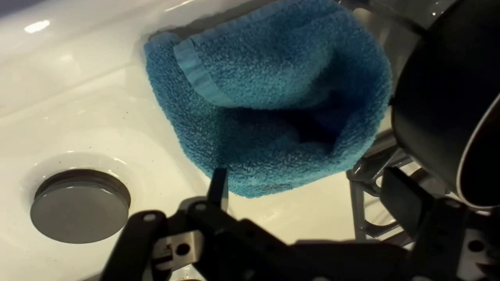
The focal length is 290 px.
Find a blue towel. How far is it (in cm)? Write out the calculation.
Position in the image: (265, 90)
Endpoints: (172, 126), (389, 65)
Span in pixels = √((389 − 172)² + (126 − 65)²) = 225 px
Physical span ≈ 14.2 cm
Depth = focal length × physical span ÷ span in pixels = 290 × 14.2 ÷ 225 = 18.3 cm
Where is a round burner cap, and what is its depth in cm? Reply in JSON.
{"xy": [80, 215], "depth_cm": 26.8}
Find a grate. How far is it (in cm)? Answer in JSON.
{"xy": [356, 206], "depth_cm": 40.2}
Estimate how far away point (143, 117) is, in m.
0.25
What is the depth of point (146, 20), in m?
0.20
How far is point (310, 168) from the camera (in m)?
0.18
